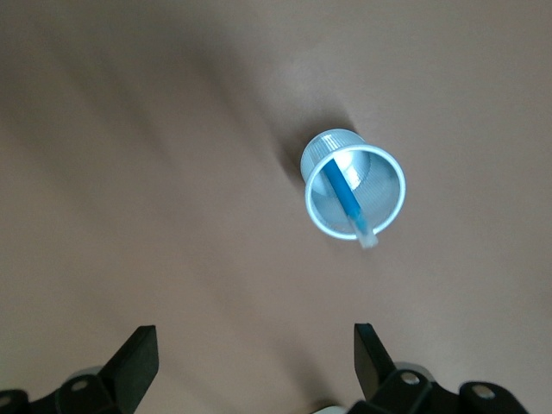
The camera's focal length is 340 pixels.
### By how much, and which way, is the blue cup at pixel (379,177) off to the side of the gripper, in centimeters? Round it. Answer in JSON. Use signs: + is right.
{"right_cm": 12}

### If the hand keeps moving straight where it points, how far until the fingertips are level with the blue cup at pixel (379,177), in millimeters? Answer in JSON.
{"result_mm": 192}

